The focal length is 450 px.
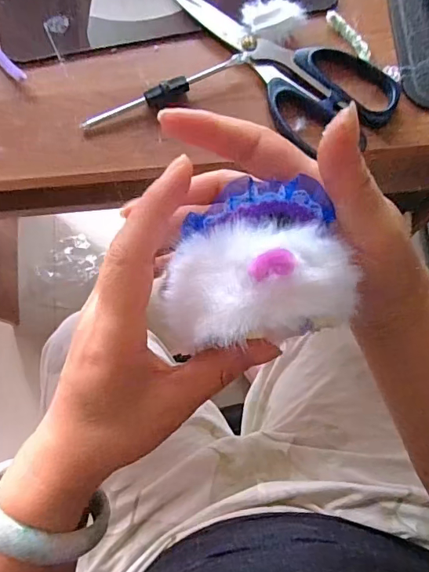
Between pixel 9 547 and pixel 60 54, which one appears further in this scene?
pixel 60 54

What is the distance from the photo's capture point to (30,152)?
31.6cm

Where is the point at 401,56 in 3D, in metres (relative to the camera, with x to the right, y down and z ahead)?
(0.135, -0.164, 0.331)

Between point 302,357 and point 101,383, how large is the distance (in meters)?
0.350

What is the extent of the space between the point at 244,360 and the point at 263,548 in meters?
0.219

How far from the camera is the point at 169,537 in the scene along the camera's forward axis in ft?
1.348

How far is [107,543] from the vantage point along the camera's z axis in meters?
0.410

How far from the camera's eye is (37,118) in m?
0.322

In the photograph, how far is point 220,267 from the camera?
18.6cm

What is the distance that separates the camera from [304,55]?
320 mm

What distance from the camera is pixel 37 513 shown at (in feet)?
0.688

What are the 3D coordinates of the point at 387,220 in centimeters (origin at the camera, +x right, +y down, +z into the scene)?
(7.5, -2.8, 19.7)

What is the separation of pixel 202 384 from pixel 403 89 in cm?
25.7

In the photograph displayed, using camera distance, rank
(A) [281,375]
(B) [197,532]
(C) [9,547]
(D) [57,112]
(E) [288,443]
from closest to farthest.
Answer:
(C) [9,547] → (D) [57,112] → (B) [197,532] → (E) [288,443] → (A) [281,375]

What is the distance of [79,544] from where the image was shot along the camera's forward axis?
0.731 ft

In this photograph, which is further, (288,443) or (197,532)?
(288,443)

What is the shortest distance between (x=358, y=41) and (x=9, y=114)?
25.0 cm

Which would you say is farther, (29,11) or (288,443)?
(288,443)

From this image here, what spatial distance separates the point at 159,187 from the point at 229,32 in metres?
0.205

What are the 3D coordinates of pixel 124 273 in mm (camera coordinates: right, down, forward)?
(-36, -5, 182)

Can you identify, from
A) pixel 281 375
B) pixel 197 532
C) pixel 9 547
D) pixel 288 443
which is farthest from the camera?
pixel 281 375

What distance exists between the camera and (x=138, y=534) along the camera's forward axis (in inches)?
16.27

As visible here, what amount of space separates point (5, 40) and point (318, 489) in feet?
1.464
